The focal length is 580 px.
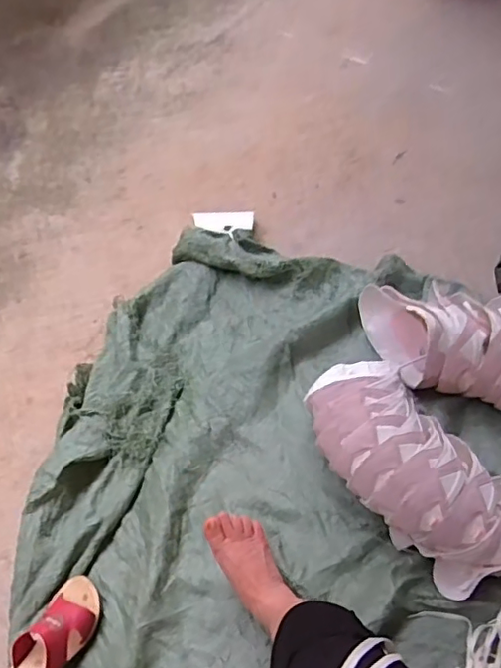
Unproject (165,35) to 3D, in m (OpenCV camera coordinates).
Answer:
(-0.264, -0.964, 2.225)

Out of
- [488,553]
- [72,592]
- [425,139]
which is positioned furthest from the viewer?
[425,139]

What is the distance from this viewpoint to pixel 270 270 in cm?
131.2

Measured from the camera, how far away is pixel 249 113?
6.034 feet

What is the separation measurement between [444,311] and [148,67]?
1477mm

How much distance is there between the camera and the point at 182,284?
52.42 inches

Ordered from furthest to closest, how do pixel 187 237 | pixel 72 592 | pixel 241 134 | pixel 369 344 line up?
pixel 241 134, pixel 187 237, pixel 369 344, pixel 72 592

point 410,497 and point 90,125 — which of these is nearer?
point 410,497

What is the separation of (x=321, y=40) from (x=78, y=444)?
5.278 feet

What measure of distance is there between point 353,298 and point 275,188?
543mm

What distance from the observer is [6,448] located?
1143mm

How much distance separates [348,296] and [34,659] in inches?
33.08

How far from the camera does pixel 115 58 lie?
7.064 ft

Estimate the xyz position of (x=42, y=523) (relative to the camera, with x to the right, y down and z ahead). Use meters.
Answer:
(-0.342, 0.318, 0.958)

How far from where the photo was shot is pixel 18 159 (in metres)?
1.853

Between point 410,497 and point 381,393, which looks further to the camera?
point 381,393

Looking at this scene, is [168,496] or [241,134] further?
[241,134]

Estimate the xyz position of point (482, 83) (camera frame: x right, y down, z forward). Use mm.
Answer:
(700, -723, 1833)

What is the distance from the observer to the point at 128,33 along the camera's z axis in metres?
2.237

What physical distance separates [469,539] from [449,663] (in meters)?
0.191

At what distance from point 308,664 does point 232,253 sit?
96.9 centimetres

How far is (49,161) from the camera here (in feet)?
5.940

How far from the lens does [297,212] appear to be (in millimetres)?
1516
